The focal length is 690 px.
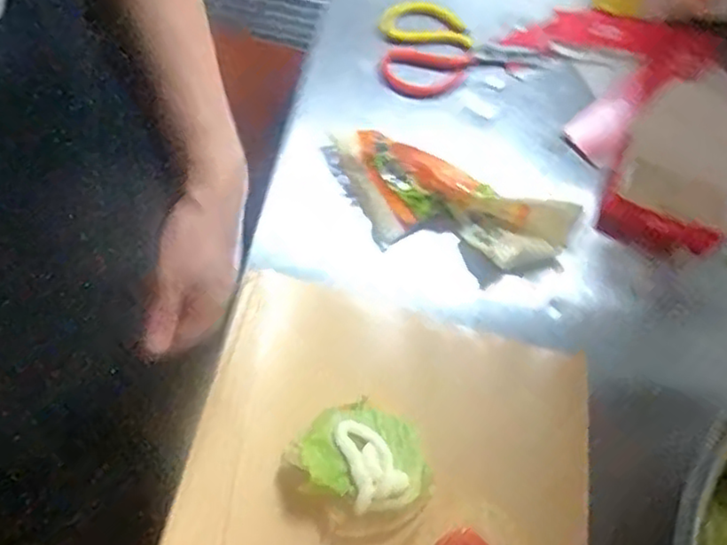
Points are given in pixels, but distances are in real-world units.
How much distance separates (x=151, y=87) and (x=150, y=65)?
1.6 cm

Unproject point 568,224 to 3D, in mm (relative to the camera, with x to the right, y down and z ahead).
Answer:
(188, -44, 629)

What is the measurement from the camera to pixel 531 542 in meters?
0.560

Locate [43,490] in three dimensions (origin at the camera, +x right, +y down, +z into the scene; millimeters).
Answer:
(-236, 161, 514)

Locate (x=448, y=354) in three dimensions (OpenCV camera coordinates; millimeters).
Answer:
(77, 75, 629)

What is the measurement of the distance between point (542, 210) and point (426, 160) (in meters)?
0.116

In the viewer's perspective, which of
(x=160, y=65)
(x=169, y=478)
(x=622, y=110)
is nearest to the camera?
(x=160, y=65)

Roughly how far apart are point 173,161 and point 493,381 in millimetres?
328

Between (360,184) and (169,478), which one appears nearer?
(169,478)

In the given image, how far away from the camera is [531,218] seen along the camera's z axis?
64.0 cm

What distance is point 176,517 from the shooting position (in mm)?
561

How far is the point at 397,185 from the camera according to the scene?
64.1 centimetres

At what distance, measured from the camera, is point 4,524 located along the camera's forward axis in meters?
0.497

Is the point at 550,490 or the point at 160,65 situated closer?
the point at 160,65

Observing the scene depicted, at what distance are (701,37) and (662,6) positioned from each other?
5.8 cm

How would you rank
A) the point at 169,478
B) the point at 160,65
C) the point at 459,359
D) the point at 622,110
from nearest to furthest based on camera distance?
the point at 160,65 → the point at 169,478 → the point at 459,359 → the point at 622,110

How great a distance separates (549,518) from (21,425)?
417 mm

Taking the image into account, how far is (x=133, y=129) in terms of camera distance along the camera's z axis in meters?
0.517

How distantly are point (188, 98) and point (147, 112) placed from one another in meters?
0.032

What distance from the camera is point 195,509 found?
56.6 centimetres

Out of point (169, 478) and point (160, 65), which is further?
point (169, 478)

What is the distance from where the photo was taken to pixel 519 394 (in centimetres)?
60.4

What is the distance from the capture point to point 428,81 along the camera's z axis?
0.733 m
